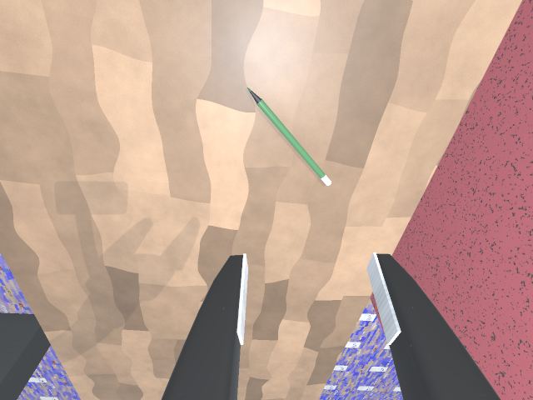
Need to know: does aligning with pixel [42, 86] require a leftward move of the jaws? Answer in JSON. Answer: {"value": true}
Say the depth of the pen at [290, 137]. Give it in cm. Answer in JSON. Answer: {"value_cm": 29}
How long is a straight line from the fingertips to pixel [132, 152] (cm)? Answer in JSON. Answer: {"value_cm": 26}
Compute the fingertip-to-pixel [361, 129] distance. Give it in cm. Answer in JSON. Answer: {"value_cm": 23}
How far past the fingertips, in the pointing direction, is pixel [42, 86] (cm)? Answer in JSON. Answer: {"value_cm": 20}
